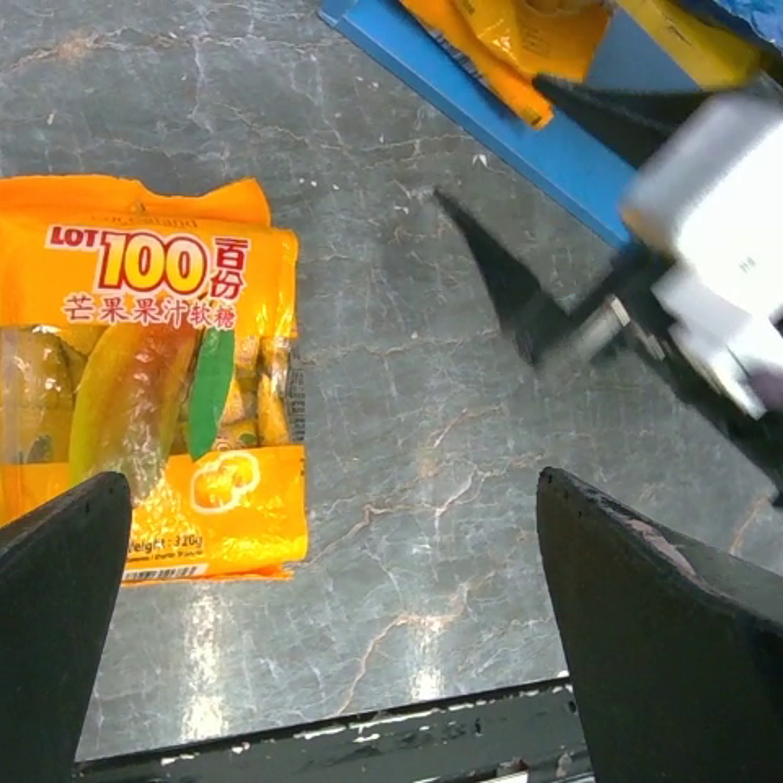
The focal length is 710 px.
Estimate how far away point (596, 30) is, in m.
0.400
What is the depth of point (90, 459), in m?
0.257
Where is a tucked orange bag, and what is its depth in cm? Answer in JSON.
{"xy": [132, 317], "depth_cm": 26.7}
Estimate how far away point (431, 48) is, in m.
0.414
